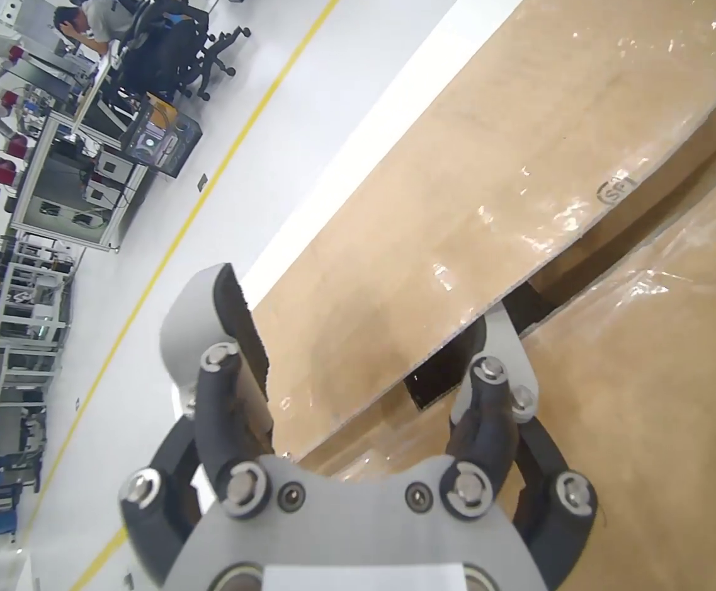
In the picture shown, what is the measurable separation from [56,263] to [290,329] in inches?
217.44

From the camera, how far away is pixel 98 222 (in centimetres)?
273.6

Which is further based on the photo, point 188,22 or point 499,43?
point 188,22

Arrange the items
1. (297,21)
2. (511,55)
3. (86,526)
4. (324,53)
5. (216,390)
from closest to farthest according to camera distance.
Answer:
(216,390) → (511,55) → (324,53) → (297,21) → (86,526)

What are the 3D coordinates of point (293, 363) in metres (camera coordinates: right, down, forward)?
(-0.034, 0.036, 0.161)

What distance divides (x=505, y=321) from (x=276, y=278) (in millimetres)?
420

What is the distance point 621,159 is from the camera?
0.084 meters

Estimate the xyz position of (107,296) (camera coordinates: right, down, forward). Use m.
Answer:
(-2.451, 0.013, 2.858)

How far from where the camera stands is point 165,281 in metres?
2.138

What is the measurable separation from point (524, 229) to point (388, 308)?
0.192ft

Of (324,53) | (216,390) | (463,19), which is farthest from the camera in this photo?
(324,53)

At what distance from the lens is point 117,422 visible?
7.233ft

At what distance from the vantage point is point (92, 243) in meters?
2.786

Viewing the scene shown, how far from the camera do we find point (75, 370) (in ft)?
10.158

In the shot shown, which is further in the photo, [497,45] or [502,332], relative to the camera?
[497,45]

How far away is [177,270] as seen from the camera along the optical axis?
6.748ft

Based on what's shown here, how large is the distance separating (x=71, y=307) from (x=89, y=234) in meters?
1.600

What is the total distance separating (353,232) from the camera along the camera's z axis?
0.160 metres

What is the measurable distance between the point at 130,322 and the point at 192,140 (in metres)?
1.541

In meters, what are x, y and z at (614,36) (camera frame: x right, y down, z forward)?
(0.095, -0.095, 0.096)

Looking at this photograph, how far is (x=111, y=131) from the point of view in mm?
2280

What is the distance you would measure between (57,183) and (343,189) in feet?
11.459

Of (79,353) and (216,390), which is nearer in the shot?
(216,390)
